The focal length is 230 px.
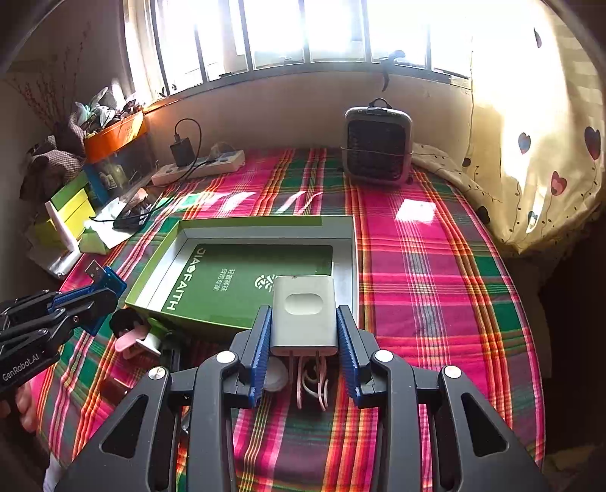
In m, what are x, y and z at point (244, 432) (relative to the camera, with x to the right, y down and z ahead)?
(-0.045, 0.143, 0.143)

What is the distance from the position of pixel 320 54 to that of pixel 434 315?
572mm

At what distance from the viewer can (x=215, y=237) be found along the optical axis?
1.023 ft

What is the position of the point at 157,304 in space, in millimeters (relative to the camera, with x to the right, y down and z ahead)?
(-173, 61, 237)

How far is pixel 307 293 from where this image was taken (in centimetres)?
11.7

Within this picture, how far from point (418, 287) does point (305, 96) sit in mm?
477

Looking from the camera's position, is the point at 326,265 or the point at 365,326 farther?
the point at 326,265

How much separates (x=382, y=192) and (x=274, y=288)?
30.9cm

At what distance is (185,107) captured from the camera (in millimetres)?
502

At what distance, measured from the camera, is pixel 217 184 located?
44.8 centimetres

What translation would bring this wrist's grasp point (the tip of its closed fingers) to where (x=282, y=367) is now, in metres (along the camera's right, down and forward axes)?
(-0.016, 0.052, 0.038)

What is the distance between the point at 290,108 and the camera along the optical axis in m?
0.48

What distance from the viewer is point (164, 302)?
0.784 feet

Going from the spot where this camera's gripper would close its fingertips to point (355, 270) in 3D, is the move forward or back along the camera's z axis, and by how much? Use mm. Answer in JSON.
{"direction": "forward", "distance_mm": 90}

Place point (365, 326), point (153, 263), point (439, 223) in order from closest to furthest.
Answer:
point (365, 326) → point (153, 263) → point (439, 223)

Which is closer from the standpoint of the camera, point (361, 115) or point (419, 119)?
point (361, 115)

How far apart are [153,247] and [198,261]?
0.11 m

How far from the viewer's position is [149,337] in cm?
18.2

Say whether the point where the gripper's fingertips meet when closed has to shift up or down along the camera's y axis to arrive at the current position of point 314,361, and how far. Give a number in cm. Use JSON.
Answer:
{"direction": "down", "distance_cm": 4.9}

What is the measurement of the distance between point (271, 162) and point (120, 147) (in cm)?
45.4

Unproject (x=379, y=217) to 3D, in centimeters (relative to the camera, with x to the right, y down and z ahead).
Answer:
(11.1, -5.1, 31.5)

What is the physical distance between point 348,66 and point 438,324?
0.52m

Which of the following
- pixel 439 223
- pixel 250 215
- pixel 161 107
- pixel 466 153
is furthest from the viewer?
pixel 161 107

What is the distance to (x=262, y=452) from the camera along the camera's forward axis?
0.13 meters

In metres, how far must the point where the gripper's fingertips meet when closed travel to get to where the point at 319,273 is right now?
0.12

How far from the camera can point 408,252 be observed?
0.26 m
